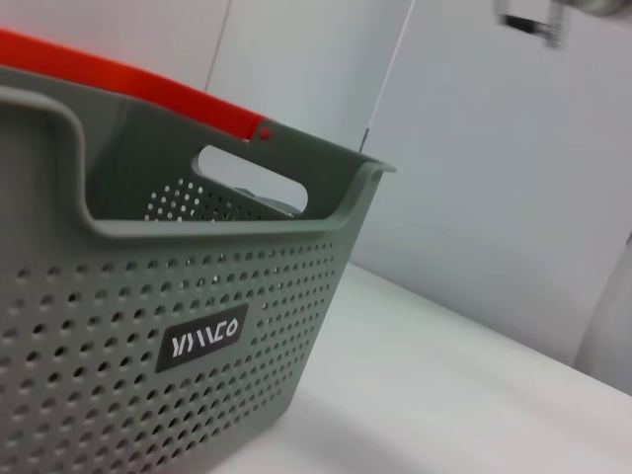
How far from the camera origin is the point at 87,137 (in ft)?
1.569

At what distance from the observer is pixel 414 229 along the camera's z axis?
0.906m

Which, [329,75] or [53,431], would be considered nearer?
[53,431]

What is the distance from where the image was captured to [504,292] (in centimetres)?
85.7

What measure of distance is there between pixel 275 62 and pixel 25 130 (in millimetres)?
531

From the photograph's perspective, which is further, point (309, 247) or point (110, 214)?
point (110, 214)

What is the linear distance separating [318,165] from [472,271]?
19.84 inches

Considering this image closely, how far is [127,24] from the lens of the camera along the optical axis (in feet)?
1.592

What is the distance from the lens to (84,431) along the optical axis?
0.230 meters

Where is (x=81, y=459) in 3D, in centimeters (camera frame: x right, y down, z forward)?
(-8.8, 8.5, 23.5)

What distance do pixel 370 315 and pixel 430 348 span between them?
0.270 ft

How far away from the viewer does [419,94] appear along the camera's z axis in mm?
887

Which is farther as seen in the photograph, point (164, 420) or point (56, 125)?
point (164, 420)

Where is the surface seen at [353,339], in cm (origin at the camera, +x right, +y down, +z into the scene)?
(4.5, 10.3, 62.8)

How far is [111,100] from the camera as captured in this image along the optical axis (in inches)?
19.02

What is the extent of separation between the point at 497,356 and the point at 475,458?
28.2cm

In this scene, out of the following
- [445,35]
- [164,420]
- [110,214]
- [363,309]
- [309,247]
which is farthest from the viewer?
[445,35]

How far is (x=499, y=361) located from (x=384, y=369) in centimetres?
20.9

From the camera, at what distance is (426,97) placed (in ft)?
2.896

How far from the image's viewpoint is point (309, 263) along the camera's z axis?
33.9 centimetres

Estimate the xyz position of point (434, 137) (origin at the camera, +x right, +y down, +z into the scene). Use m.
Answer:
(0.182, -0.151, 0.882)

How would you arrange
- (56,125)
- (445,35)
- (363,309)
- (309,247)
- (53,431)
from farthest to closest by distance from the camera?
(445,35) → (363,309) → (309,247) → (53,431) → (56,125)

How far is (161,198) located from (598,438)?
1.555ft
